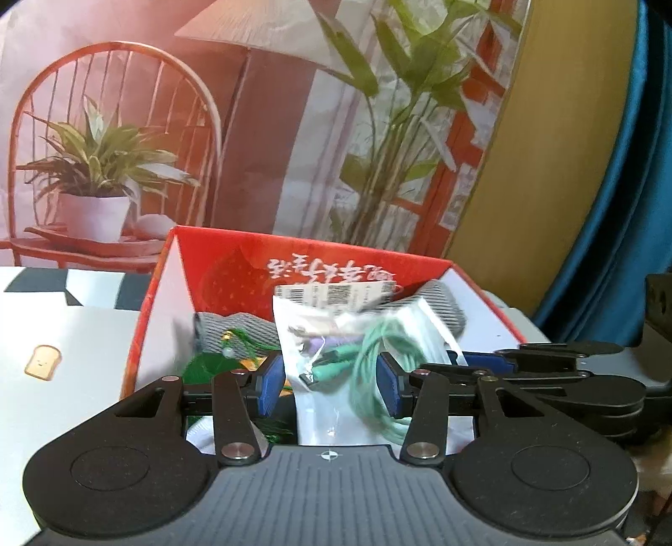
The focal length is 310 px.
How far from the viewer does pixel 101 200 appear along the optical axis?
40.6 cm

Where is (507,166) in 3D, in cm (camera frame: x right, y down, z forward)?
(38.4, -25.2, 57.3)

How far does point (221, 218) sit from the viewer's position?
1.674 ft

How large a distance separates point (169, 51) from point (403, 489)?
1.717ft

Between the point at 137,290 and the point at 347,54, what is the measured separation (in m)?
0.467

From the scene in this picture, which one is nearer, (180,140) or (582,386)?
(582,386)

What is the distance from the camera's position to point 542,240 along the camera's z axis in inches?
23.84

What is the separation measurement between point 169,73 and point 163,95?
35mm

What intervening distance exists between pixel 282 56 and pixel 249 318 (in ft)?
1.255

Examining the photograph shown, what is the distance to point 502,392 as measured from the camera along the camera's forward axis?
85 millimetres

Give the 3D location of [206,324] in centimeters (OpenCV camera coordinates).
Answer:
(-11.5, 4.0, 27.2)

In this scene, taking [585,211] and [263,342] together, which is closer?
[263,342]

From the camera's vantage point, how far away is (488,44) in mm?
428

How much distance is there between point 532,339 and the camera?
0.507 meters

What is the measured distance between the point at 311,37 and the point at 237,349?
0.448 meters

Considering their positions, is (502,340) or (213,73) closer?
(502,340)

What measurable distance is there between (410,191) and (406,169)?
4.8cm

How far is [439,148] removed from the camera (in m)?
0.545

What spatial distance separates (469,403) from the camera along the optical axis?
0.089 m

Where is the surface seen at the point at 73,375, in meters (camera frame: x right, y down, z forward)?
(-0.250, 0.091, 0.216)

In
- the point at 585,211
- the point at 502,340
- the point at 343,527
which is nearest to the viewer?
the point at 343,527

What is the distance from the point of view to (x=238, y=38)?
1.117 ft

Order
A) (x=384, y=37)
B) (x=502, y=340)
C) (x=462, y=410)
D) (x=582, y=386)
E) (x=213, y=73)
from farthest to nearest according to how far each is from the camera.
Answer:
(x=384, y=37) → (x=213, y=73) → (x=502, y=340) → (x=582, y=386) → (x=462, y=410)
